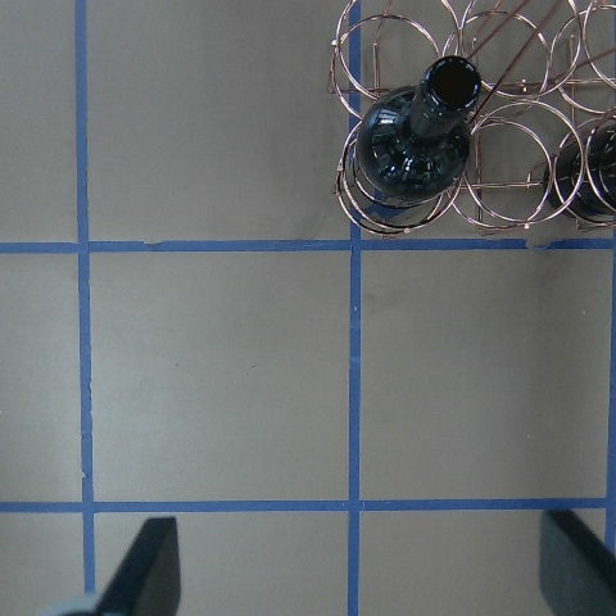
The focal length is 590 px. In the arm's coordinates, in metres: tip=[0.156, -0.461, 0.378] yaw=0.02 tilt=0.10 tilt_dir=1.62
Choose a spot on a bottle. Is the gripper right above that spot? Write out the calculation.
Bottle: at (415, 135)
Spot straight below the gripper: (327, 372)
Offset right in the picture ≈ 0.049 m
Offset up in the picture ≈ 0.157 m
Picture right, in the arm's axes = (cos(yaw), sin(yaw)) = (cos(0.02), sin(0.02)) = (1.000, 0.020)
Picture up, in the arm's axes = (-sin(yaw), cos(yaw)) = (-0.020, 1.000)
Move = offset right · picture right + offset up · picture up = 0.049 · (1.000, 0.020) + 0.157 · (-0.020, 1.000) = (0.046, 0.158) m
New position = tip + move = (0.156, -0.461) + (0.046, 0.158) = (0.202, -0.303) m
Length of the move = √(0.046² + 0.158²) = 0.165 m
Lined up (within 0.02 m)? 0.165 ≥ 0.02, so no
